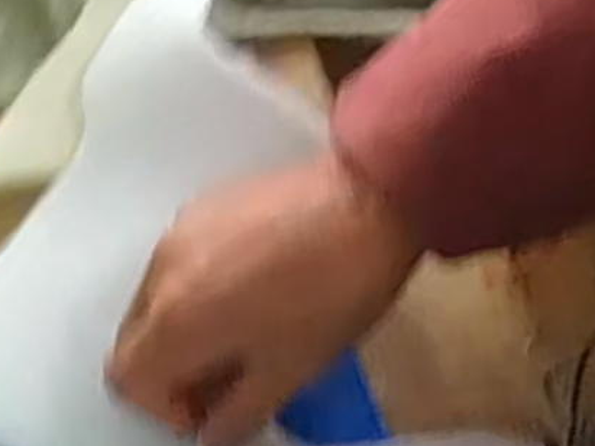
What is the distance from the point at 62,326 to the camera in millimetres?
423

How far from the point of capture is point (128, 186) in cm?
44.2

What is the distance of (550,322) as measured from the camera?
50.9 centimetres

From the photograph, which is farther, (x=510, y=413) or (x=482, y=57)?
(x=510, y=413)

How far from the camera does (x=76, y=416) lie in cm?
41.2

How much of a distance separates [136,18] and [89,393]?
0.585ft

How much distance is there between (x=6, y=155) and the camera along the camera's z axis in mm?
473

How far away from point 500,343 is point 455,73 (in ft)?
0.650

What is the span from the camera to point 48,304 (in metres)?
0.428

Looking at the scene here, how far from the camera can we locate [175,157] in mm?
451

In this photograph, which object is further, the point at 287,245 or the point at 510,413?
the point at 510,413

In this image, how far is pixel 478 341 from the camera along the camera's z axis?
0.512m

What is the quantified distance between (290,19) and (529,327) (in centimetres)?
19.7

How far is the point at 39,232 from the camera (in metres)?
0.439

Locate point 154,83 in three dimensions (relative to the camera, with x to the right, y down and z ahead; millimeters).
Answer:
(-63, -61, 475)

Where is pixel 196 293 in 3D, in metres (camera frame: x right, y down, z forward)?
(-0.034, 0.024, 0.350)

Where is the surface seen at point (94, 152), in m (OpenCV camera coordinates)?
(-0.085, -0.029, 0.450)

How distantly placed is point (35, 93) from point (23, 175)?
0.040 meters

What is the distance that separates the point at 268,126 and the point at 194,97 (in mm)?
37

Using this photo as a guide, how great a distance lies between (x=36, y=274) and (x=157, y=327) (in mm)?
101
